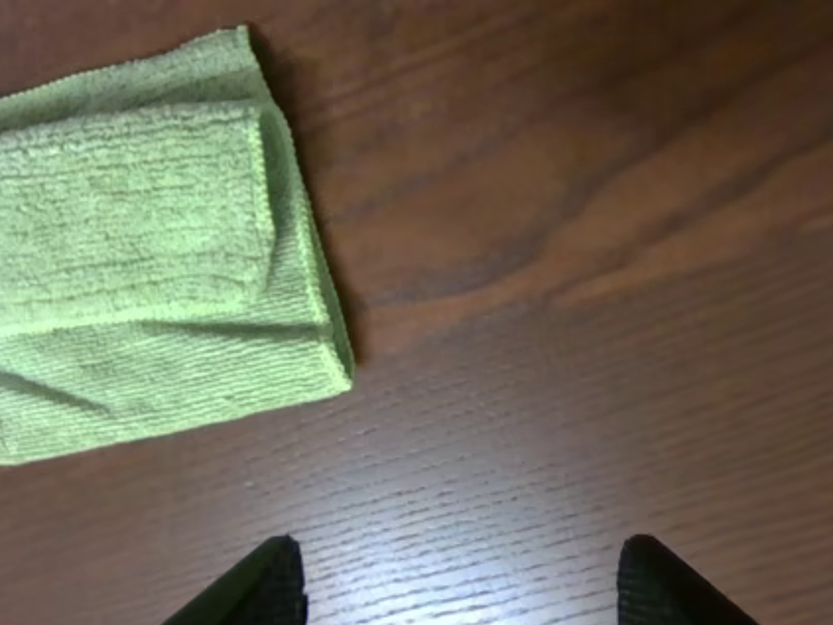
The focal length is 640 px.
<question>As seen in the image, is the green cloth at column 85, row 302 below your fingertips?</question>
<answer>no</answer>
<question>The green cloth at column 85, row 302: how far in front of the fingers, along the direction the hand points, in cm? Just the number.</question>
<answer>13.8</answer>
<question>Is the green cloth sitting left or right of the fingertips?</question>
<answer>left</answer>
